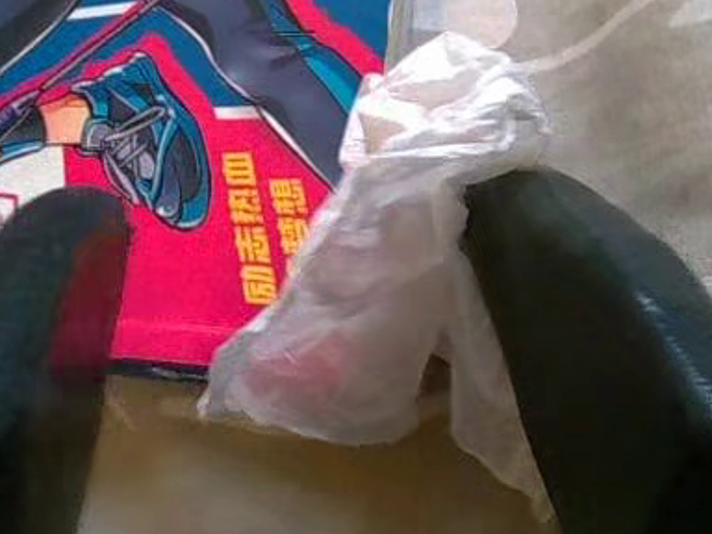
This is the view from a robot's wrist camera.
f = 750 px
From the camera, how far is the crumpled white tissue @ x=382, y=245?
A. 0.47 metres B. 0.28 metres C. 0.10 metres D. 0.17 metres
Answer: C. 0.10 metres
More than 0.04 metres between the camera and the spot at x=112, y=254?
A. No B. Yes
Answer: B. Yes
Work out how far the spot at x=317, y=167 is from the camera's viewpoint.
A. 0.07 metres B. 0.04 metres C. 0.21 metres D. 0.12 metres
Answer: D. 0.12 metres
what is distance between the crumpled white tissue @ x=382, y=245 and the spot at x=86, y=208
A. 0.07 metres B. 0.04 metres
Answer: B. 0.04 metres
